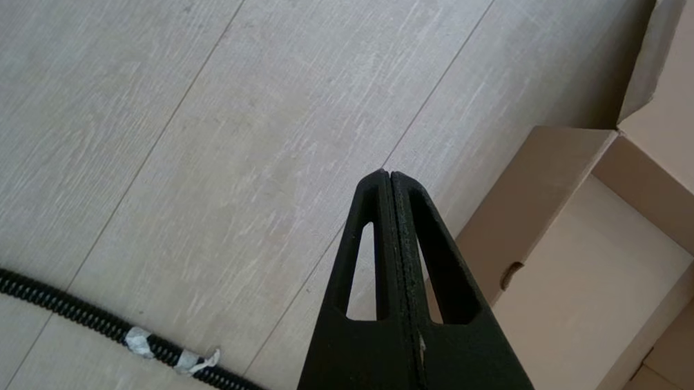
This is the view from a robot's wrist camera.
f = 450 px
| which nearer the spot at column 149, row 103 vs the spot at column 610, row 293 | the spot at column 149, row 103 |
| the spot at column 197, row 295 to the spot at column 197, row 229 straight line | 2.8 in |
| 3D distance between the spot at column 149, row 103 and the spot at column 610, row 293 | 22.2 in |
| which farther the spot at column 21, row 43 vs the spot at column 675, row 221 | the spot at column 675, row 221 |
